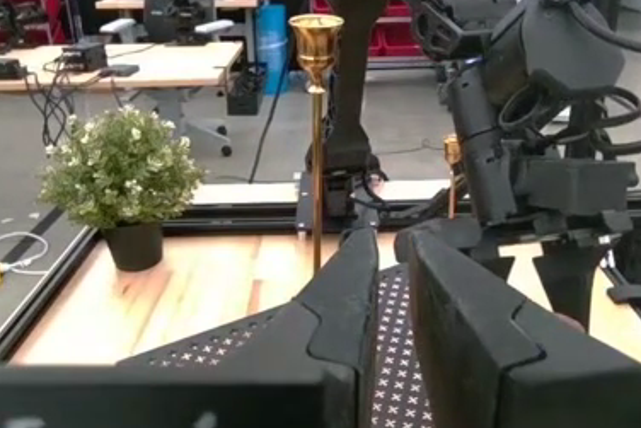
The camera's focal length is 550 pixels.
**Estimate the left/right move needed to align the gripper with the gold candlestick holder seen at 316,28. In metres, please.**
0.029 m to the left

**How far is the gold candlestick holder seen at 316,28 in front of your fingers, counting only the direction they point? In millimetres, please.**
Roughly 242 mm

